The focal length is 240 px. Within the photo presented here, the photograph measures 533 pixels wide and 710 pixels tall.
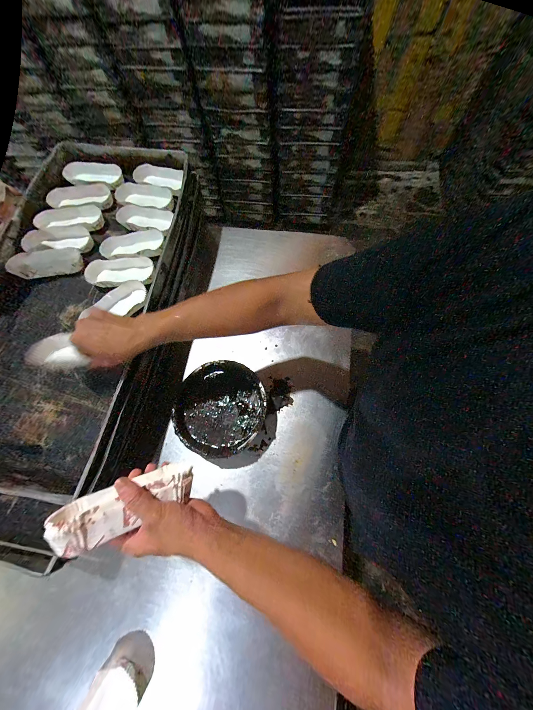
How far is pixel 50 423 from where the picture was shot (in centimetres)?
48.4

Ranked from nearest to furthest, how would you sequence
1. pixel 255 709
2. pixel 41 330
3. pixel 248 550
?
pixel 248 550 < pixel 255 709 < pixel 41 330

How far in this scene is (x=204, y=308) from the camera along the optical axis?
36.6 cm

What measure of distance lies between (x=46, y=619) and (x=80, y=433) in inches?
13.76

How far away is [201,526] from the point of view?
284 millimetres

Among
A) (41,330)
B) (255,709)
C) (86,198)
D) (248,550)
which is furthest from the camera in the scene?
(86,198)

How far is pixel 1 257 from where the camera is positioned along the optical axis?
538mm

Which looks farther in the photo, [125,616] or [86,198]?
[86,198]

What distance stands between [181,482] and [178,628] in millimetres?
357

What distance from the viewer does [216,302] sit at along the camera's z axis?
0.37 meters

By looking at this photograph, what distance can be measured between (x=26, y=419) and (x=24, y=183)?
0.61m

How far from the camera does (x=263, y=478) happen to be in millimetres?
510

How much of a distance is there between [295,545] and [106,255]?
0.76 meters

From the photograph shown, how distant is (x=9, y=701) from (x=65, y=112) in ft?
3.90

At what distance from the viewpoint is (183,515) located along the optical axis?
0.939ft

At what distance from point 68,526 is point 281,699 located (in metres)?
0.49

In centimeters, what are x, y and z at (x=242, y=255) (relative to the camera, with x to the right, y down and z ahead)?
(-7.5, -30.9, 73.7)

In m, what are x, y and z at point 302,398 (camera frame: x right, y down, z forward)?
(0.085, 0.105, 0.569)

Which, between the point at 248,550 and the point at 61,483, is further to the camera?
the point at 61,483

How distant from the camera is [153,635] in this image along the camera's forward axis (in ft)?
1.40

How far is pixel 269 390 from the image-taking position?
22.51 inches

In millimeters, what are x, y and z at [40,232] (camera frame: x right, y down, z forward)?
(-567, -307, 596)

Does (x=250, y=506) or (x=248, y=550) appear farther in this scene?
(x=250, y=506)
